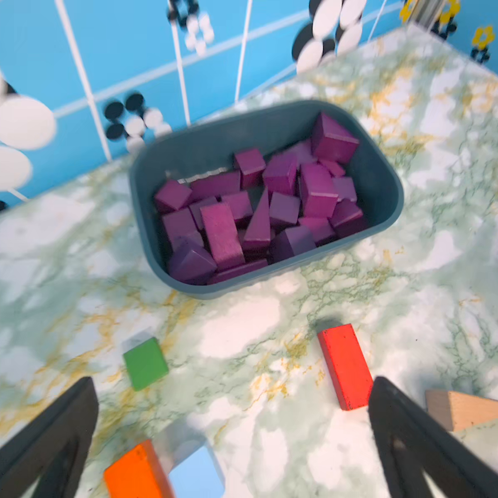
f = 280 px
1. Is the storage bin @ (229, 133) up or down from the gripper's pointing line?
up
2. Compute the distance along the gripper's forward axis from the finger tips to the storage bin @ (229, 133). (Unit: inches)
10.2 in
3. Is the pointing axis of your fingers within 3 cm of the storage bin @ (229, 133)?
no
